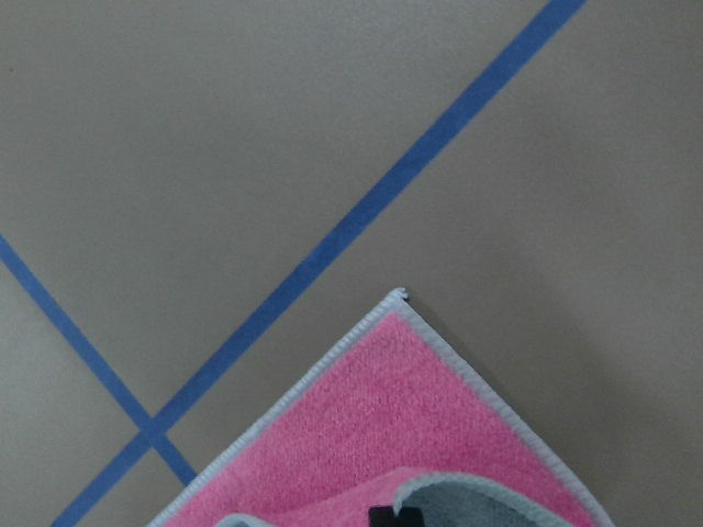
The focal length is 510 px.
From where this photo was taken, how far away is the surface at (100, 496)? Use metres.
Close to 0.270 m.
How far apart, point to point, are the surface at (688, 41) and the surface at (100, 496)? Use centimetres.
I'd say 34.0 cm.
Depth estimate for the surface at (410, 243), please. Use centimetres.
It's about 21.5 cm away.
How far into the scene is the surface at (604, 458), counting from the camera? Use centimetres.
20.1 cm from the camera.
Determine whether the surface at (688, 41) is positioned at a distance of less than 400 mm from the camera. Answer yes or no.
yes
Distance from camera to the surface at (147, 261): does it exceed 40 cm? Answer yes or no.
no
